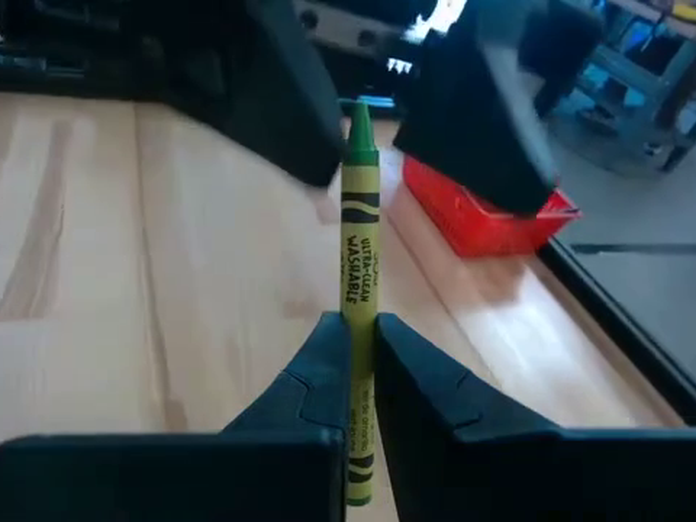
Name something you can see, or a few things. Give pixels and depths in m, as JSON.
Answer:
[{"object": "green crayon", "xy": [357, 218], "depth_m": 0.100}]

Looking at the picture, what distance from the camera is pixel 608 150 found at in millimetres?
3304

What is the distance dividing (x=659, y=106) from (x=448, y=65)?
3.49m

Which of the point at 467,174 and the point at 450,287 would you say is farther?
the point at 450,287

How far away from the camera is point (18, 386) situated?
0.24 metres

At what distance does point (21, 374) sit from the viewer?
242 mm

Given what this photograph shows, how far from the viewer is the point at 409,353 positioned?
8.5cm

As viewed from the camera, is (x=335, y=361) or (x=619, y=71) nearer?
(x=335, y=361)

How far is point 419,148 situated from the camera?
0.15 m

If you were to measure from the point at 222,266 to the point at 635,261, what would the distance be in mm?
2392

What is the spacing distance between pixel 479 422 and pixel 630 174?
3.56 meters

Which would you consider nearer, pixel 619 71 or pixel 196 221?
pixel 196 221

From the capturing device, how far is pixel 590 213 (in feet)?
8.23

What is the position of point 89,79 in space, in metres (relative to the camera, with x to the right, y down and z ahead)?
(-0.256, -0.180, 0.455)

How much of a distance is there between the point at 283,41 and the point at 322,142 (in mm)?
24

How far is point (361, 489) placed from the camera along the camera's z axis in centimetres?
10.3

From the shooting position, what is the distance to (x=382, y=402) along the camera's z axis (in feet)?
0.30

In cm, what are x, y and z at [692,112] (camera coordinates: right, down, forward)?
(226.0, -97.7, 317.9)
